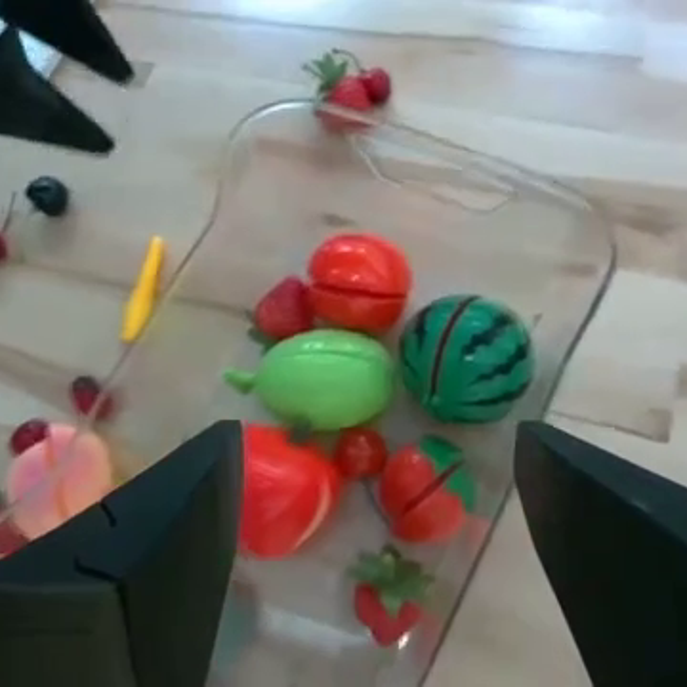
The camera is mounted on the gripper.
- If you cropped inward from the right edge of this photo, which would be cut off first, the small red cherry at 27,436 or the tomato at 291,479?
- the tomato
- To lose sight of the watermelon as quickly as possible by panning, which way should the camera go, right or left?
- left
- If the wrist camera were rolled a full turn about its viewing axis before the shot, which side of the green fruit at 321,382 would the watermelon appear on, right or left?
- right
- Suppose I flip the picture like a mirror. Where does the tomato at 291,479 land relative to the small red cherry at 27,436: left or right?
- left
